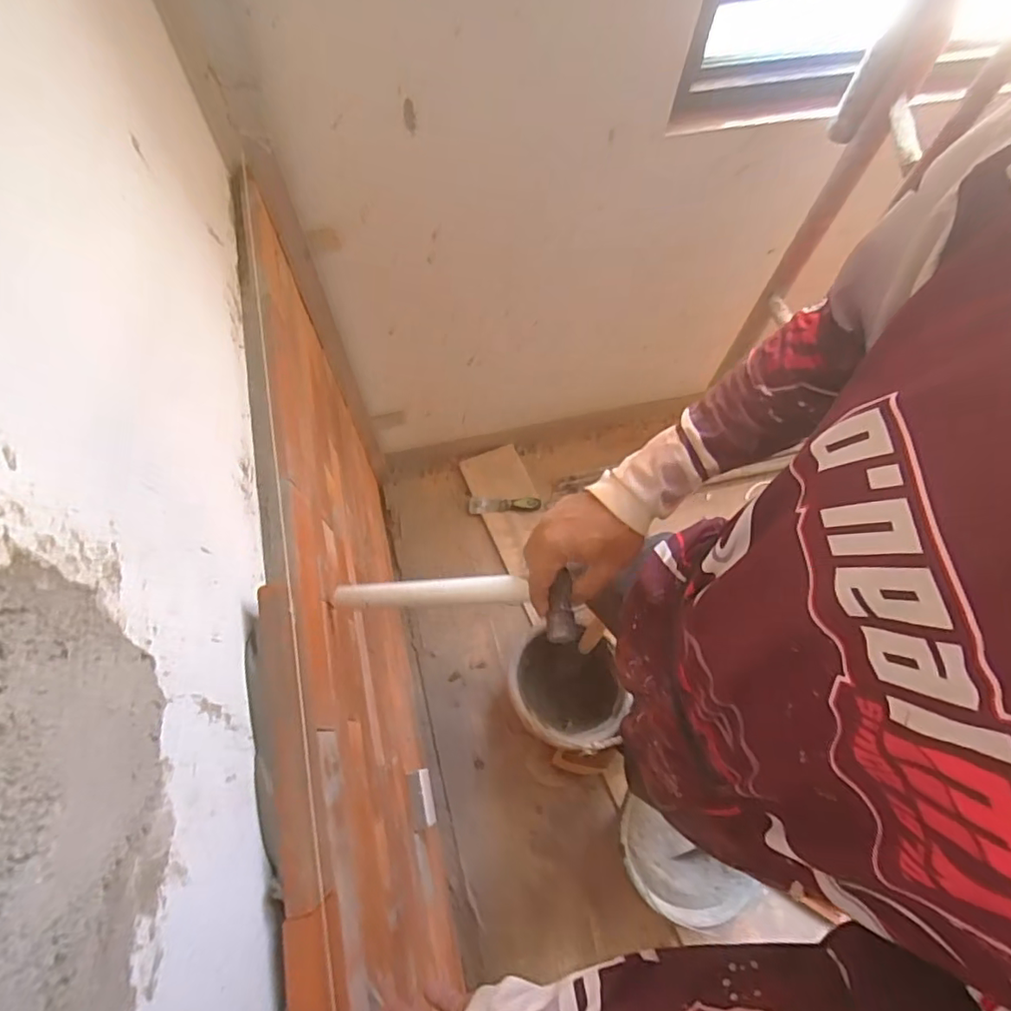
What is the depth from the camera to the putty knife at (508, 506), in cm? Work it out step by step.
Edge pixels: (468, 506), (541, 506)
Actual size across the view ≈ 19.3 cm
Apparent size = 541 - 468 = 73 px
Focal length ≈ 580 px
Depth = focal length · actual size / apparent size = 580 · 19.3 / 73 = 153.3 cm
